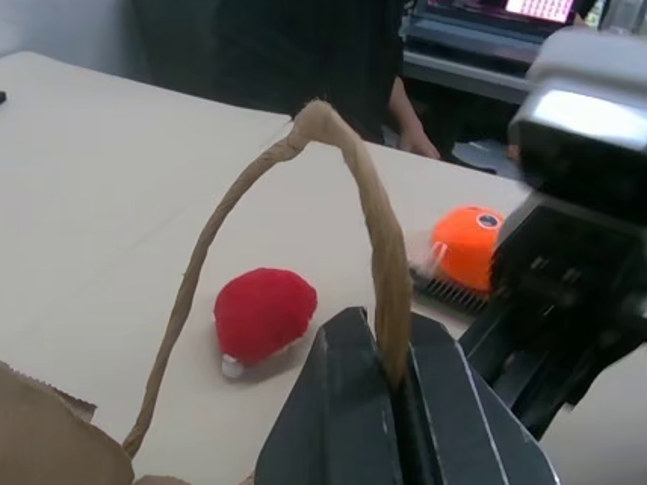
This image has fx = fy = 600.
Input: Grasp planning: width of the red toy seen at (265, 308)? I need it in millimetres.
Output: 66 millimeters
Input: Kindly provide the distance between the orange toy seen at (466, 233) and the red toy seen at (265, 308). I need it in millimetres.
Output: 178 millimeters
